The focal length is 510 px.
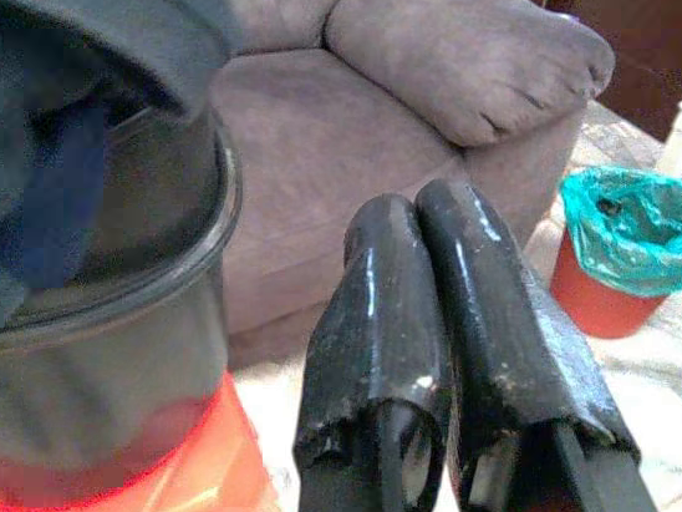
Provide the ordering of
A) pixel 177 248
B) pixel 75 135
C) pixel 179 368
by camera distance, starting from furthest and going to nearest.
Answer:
pixel 179 368, pixel 177 248, pixel 75 135

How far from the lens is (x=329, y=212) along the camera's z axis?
680 mm

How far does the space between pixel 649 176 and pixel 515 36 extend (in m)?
0.456

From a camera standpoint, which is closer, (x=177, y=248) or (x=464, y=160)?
(x=177, y=248)

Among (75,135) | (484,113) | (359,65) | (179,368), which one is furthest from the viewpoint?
(359,65)

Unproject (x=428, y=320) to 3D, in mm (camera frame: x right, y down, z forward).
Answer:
(11, 8, 62)

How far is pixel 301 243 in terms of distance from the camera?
0.677m

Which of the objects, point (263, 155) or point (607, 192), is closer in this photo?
point (263, 155)

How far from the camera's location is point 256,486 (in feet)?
1.403

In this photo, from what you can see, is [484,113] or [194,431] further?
[484,113]

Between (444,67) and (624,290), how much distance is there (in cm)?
47.5

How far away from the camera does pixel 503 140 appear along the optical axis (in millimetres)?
708

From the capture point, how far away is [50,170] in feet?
0.501

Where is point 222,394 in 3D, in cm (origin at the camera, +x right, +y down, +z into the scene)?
(-10.2, 11.8, 43.8)

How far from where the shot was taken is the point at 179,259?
10.37 inches

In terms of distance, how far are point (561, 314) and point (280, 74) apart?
2.858 feet

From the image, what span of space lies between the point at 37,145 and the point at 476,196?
13.0 cm

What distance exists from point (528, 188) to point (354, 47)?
0.396m

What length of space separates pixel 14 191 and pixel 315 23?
94.7 cm

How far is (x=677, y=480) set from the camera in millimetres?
799

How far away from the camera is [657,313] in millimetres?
1041

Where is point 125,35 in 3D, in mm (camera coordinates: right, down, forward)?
(-57, -58, 131)

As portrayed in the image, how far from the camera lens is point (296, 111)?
759 millimetres
